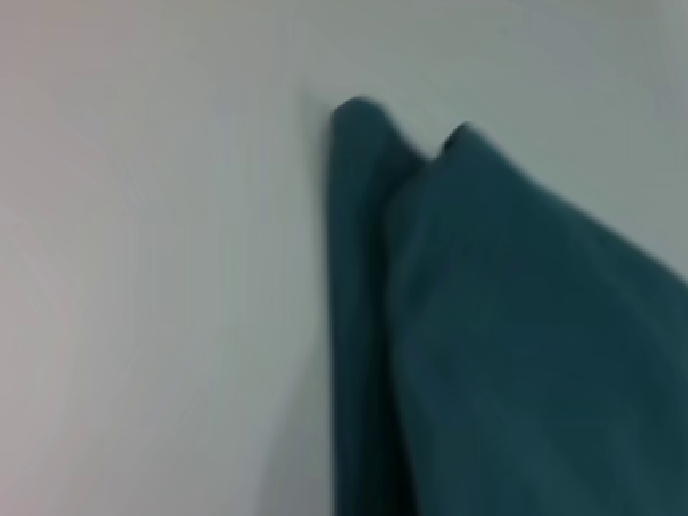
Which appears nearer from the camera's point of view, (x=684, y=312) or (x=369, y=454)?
(x=369, y=454)

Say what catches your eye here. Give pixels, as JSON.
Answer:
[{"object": "shirt", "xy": [618, 446]}]

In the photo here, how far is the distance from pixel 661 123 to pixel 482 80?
0.632ft

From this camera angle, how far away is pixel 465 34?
473 millimetres

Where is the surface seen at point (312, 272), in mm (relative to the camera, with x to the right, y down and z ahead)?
(-10, 4, 295)

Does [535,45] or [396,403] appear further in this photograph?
[535,45]

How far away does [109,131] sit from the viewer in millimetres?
273

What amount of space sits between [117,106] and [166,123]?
0.62 inches

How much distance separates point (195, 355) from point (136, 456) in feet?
0.115

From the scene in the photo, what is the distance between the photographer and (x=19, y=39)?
271 millimetres

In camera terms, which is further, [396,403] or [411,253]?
[411,253]

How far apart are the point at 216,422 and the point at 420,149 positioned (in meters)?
0.174

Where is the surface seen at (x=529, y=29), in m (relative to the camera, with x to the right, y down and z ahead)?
(0.102, -0.125, 0.537)

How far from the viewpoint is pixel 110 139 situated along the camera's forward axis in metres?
0.272

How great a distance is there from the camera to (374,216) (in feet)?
1.087

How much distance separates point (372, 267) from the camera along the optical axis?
315mm

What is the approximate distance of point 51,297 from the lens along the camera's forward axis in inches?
9.00

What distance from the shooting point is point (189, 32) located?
0.324 meters
